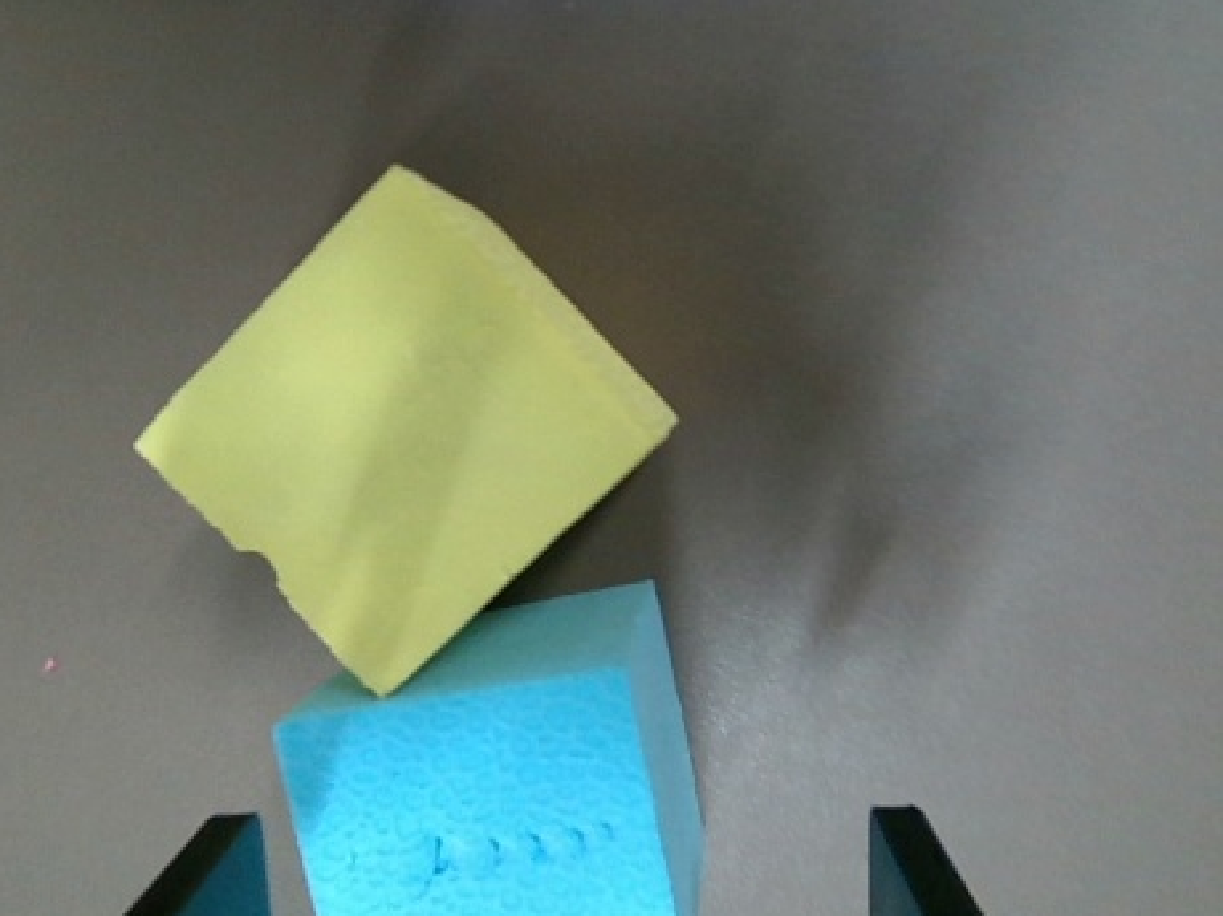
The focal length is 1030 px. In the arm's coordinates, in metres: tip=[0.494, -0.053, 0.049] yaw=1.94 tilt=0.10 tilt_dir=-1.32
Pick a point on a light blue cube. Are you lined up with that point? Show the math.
Light blue cube: pixel (497, 856)
Where the gripper would land: (570, 834)
Error right in the image ≈ -0.011 m
Error up in the image ≈ -0.002 m
Image right, in the arm's axes = (cos(yaw), sin(yaw)) = (cos(1.94), sin(1.94)) = (-0.361, 0.933)
Image up, in the arm's axes = (-sin(yaw), cos(yaw)) = (-0.933, -0.361)
Move = error right · image right + error up · image up = -0.011 · (-0.361, 0.933) + (-0.002) · (-0.933, -0.361) = (0.006, -0.010) m
Target = tip + move = (0.494, -0.053) + (0.006, -0.010) = (0.500, -0.063) m
Distance to move = √(0.006² + (-0.010)²) = 0.012 m
Lined up (within 0.02 m)? 0.012 < 0.02, so yes
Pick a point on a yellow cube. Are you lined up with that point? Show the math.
Yellow cube: pixel (407, 458)
Where the gripper would land: (570, 834)
Error right in the image ≈ -0.024 m
Error up in the image ≈ 0.061 m
Image right, in the arm's axes = (cos(yaw), sin(yaw)) = (cos(1.94), sin(1.94)) = (-0.361, 0.933)
Image up, in the arm's axes = (-sin(yaw), cos(yaw)) = (-0.933, -0.361)
Move = error right · image right + error up · image up = -0.024 · (-0.361, 0.933) + 0.061 · (-0.933, -0.361) = (-0.048, -0.044) m
Target = tip + move = (0.494, -0.053) + (-0.048, -0.044) = (0.446, -0.097) m
Distance to move = √((-0.048)² + (-0.044)²) = 0.065 m
Lined up (within 0.02 m)? 0.065 ≥ 0.02, so no
